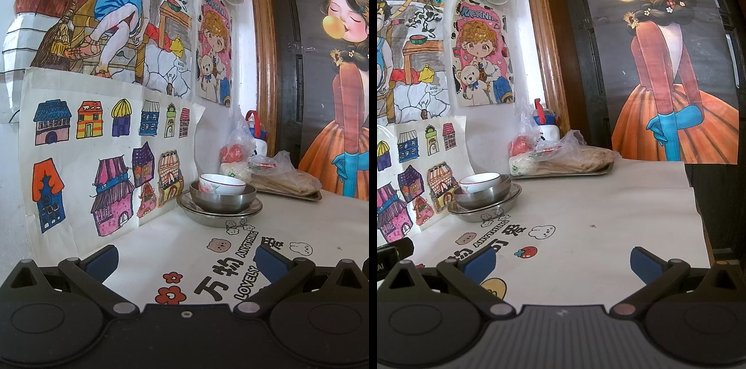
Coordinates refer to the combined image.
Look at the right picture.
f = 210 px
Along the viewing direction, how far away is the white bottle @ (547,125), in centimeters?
66.7 centimeters
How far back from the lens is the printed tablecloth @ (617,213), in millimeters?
339 millimeters
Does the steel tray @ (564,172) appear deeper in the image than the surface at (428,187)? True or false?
true
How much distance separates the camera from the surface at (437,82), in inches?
15.5 inches
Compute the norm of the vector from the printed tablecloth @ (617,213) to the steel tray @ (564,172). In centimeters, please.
25.1 centimeters
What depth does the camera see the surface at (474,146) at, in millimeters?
524 millimeters
